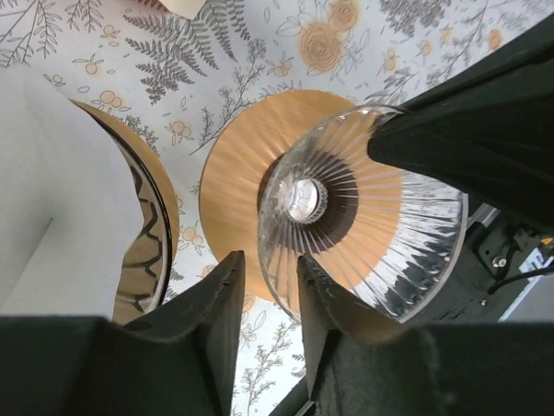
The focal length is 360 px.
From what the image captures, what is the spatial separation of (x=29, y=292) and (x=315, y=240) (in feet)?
0.45

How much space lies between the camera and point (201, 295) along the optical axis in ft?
0.31

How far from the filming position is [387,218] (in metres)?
0.20

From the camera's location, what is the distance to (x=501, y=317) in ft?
1.49

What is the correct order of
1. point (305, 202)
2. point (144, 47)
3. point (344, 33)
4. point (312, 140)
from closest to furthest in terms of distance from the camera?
1. point (312, 140)
2. point (305, 202)
3. point (144, 47)
4. point (344, 33)

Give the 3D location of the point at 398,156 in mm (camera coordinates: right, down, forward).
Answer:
(51, -22, 150)

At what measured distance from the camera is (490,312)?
0.45 meters

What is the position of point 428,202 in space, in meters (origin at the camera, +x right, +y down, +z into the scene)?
(0.075, -0.003, 0.178)

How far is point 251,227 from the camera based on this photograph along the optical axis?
18.9cm

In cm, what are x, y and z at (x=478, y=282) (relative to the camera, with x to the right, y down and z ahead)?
(24.5, 9.0, 43.5)

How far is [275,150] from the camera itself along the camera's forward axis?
18.8 centimetres

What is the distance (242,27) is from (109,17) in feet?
0.35

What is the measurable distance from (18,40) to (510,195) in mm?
336

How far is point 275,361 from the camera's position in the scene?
0.37 metres

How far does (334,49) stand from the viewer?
0.35 m

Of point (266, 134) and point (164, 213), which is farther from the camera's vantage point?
point (266, 134)

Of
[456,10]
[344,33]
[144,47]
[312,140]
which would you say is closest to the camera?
[312,140]

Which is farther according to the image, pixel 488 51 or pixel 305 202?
pixel 488 51

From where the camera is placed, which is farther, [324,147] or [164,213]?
[324,147]

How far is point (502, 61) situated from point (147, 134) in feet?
0.86

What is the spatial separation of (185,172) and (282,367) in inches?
8.77

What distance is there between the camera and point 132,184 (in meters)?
0.11

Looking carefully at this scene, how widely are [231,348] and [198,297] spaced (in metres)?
0.02
